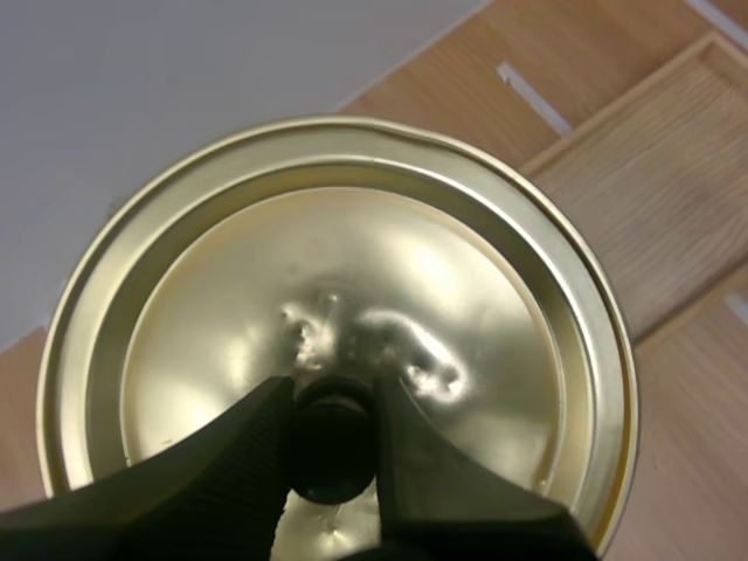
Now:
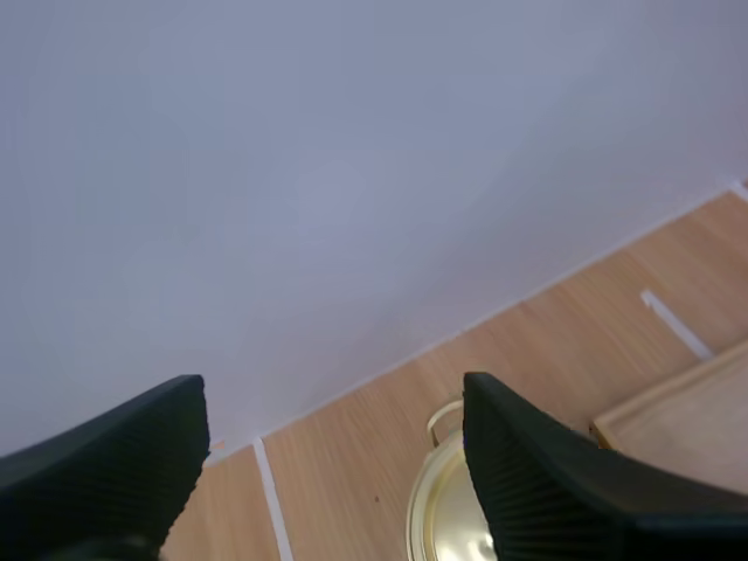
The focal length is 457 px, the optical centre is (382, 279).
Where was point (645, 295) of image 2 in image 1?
[502, 68]
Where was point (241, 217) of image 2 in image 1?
out of view
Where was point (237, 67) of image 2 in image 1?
out of view
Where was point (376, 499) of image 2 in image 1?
hidden
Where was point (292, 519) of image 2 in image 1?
hidden
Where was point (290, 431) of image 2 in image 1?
hidden
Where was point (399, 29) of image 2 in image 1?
out of view
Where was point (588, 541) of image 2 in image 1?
on the gripper
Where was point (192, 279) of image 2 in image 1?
out of view
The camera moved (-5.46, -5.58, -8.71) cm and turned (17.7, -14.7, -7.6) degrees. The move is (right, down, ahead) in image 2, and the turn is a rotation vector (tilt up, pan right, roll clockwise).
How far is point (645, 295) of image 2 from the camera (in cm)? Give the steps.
Match in image 1: (502, 68)
Lens distortion: small
Without the rotation = (502, 68) rotated by (-17.7, 14.7, 7.6) degrees = (642, 234)
Parallax in y = 234 − 295 = -61 px
Pixels from centre = 234 − 279 = -45 px
Depth = (focal length × move down − pixels from centre × move ahead) / parallax = (457 × (-5.58) − (-45) × (-8.71)) / (-61) = (-2550.06 − 391.95) / (-61) = -2942.01 / (-61) = 48.2 cm
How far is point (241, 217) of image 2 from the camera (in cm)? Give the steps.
Match in image 1: out of view, so can't triangulate
Estimated depth ≈ 26.7 cm
